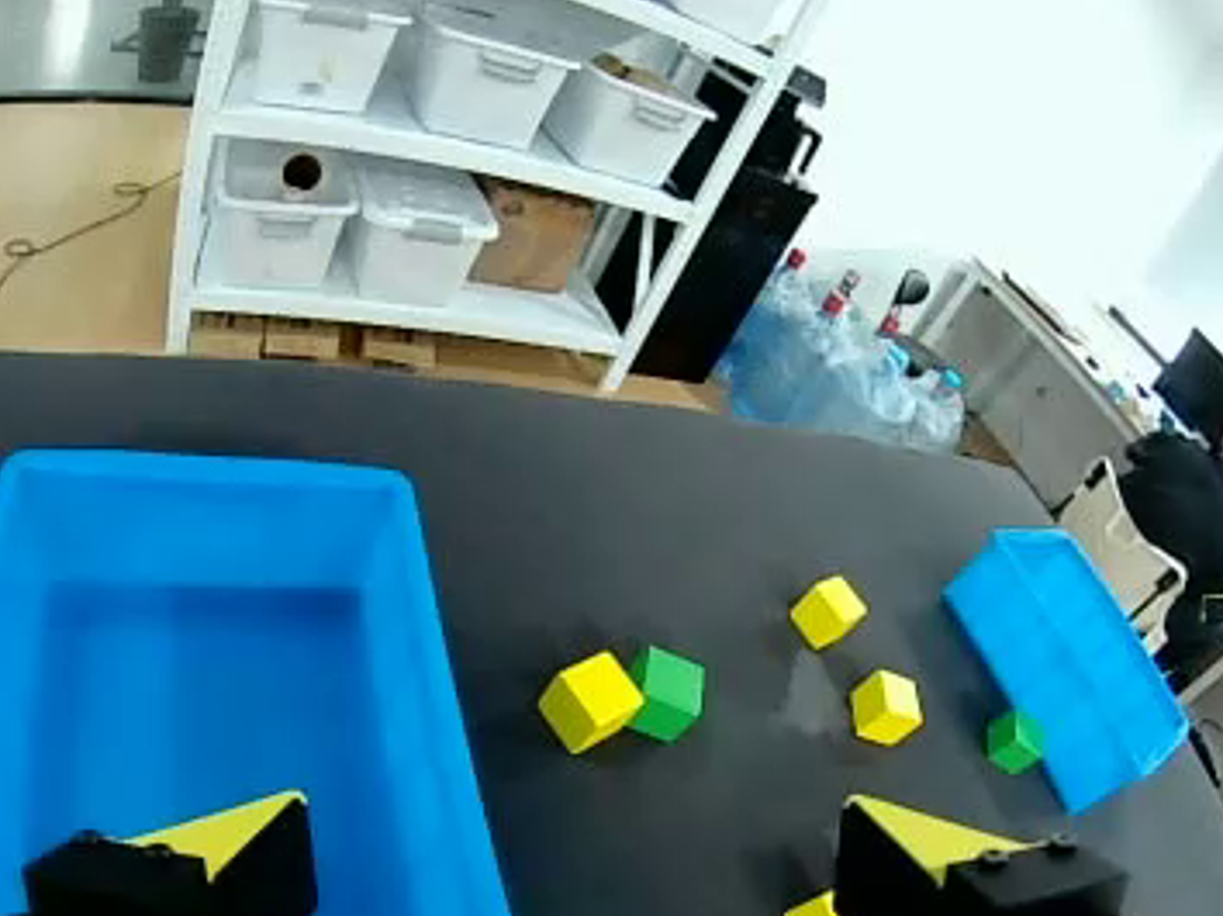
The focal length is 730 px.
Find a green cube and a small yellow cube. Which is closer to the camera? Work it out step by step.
Green cube: at (671, 682), depth: about 33.5 cm
Small yellow cube: at (889, 713), depth: about 38.3 cm
Compare the depths: 33.5 < 38.3
Closer: green cube
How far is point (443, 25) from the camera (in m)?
1.121
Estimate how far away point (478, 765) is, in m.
0.297
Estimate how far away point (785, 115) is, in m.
1.607
